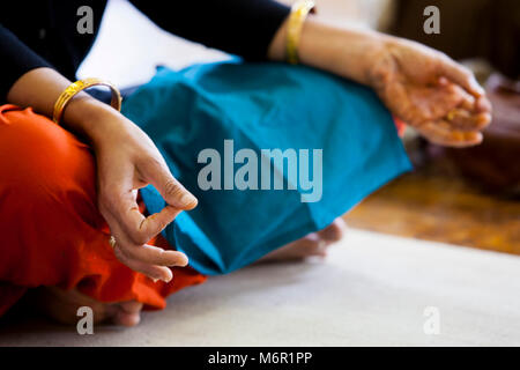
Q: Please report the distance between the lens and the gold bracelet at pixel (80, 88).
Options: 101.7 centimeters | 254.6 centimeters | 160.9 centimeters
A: 101.7 centimeters
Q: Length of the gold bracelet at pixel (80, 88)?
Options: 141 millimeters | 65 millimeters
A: 65 millimeters
